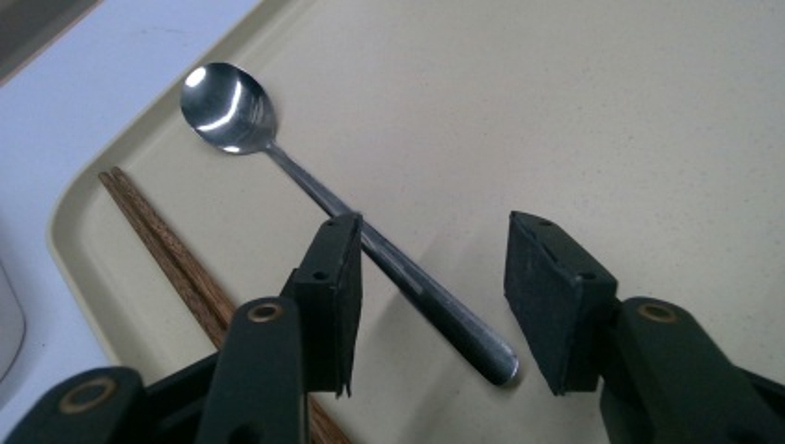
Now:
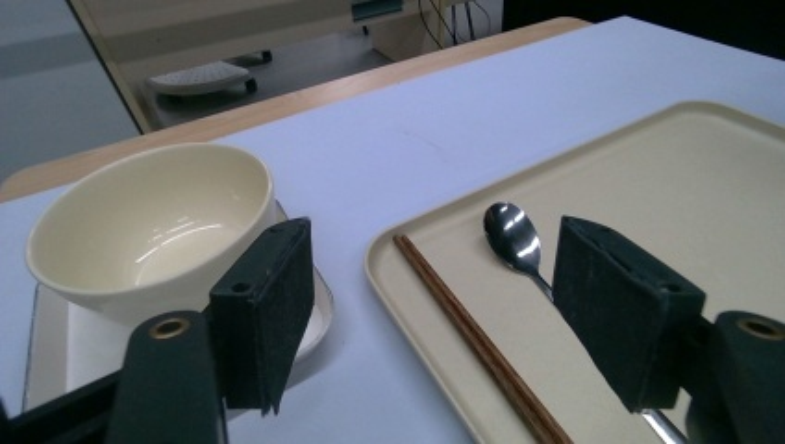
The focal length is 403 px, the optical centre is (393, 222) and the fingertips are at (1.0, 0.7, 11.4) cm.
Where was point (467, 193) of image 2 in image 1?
[179, 75]
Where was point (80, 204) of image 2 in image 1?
out of view
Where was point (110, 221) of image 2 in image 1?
out of view
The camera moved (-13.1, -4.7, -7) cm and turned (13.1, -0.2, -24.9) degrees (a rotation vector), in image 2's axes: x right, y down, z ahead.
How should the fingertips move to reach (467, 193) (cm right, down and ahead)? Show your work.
Same point in image 1: (179, 75)
Lens distortion: small
Corrected for the turn = (179, 75) rotated by (-13.1, 0.2, 24.9) degrees = (253, 102)
Parallax in x = 253 - 467 = -214 px
Pixels from centre = 253 - 393 = -140 px
Depth = (focal length · move right - pixels from centre · move ahead) / parallax = (403 · (-13.1) - (-140) · (-7)) / (-214) = (-5279.3 - 980) / (-214) = -6259.3 / (-214) = 29.2 cm
Right of the camera = (x - centre x) · depth / focal length = (467 - 393) · 29.2 / 403 = 5.4 cm
Down from the camera = (y - centre y) · depth / focal length = (193 - 222) · 29.2 / 403 = -2.1 cm
From the fingertips = (right, down, depth) - fingertips = (5.4, -2.1, 29.2) - (1.0, 0.7, 11.4) = (4.4, -2.8, 17.8) cm
Between the fingers? no
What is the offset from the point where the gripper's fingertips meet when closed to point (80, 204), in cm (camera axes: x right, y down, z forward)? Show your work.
Same point in image 1: out of view, so can't triangulate
Estimated depth ≈ 22.9 cm
Right of the camera ≈ -18.0 cm
Down from the camera ≈ -1.0 cm
From the fingertips = (right, down, depth) - fingertips = (-18.0, -1.0, 22.9) - (1.0, 0.7, 11.4) = (-19.0, -1.7, 11.5) cm
Between the fingers? no
